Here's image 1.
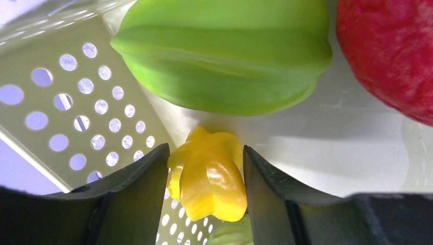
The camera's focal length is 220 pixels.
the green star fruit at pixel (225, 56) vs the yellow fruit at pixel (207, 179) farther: The yellow fruit
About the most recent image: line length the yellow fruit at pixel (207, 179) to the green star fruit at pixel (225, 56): 7.6 cm
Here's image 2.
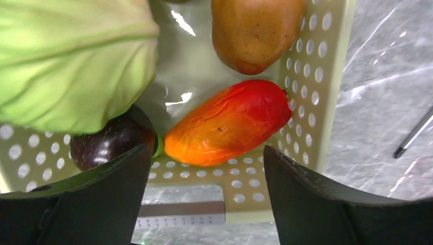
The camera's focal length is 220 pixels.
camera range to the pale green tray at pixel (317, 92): 13.9 cm
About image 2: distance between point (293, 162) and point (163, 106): 13.6 cm
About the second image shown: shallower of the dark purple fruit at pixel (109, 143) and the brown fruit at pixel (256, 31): The brown fruit
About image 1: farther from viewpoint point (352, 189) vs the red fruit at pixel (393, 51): Point (352, 189)
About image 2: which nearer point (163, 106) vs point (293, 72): Point (293, 72)
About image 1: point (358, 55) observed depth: 6.8 cm
